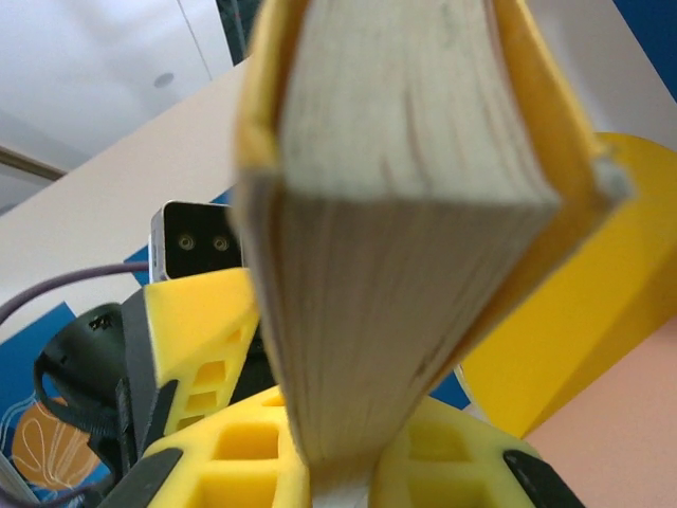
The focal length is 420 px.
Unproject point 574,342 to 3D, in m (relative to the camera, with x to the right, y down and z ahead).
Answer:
(0.135, 0.050, 0.233)

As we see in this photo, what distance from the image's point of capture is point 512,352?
0.230 metres

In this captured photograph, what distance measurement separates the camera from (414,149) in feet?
0.153

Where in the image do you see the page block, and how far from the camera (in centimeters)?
[391,212], 4.5 centimeters

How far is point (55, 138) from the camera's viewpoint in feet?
8.094

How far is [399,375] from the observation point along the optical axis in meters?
0.055

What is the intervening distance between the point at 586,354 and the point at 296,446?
0.228 m

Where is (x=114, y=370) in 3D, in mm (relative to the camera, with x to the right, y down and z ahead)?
(-126, 66, 234)

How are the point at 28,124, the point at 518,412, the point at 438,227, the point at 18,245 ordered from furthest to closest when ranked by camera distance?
the point at 28,124, the point at 18,245, the point at 518,412, the point at 438,227

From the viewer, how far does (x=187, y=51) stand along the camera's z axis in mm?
2545

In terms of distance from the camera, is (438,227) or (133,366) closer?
(438,227)

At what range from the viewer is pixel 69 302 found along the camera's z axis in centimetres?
74.1

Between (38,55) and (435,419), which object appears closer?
(435,419)

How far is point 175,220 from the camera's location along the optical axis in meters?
0.213

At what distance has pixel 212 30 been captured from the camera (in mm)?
2543

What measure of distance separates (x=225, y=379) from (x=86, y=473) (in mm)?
813

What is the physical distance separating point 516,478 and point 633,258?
237 millimetres

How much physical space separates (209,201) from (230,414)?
2.399 feet
